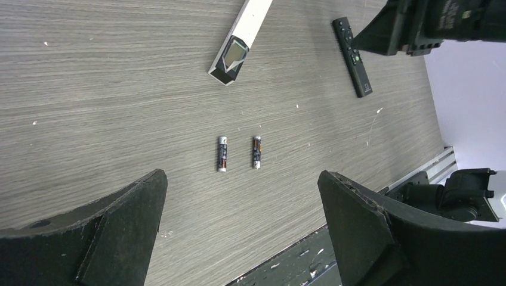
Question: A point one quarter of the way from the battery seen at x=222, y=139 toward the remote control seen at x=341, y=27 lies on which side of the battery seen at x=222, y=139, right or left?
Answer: right

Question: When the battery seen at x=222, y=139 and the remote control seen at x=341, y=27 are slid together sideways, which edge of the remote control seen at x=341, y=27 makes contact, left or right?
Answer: left

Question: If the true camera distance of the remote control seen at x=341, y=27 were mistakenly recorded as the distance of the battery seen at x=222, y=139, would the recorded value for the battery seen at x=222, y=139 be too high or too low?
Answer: too high

